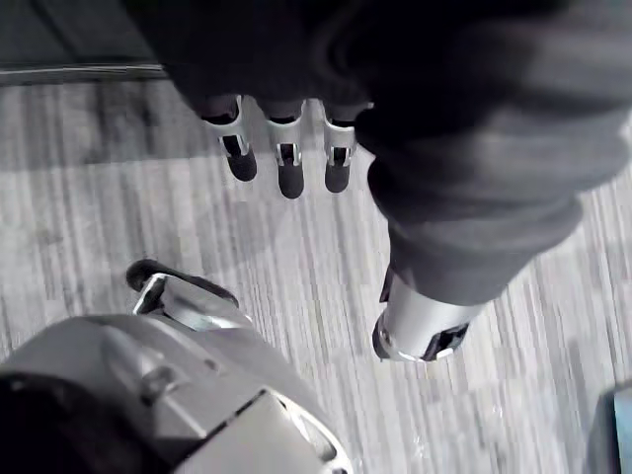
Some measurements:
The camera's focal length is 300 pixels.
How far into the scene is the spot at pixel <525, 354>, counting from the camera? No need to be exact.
28 inches
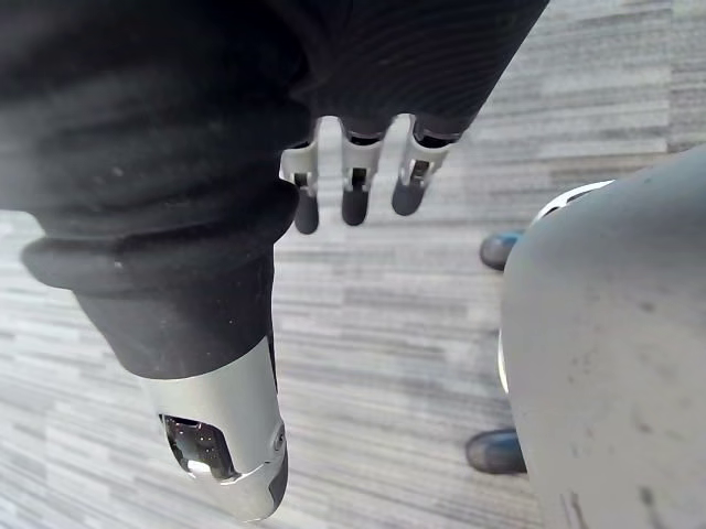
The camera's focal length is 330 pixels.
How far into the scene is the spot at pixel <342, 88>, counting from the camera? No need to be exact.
3 inches
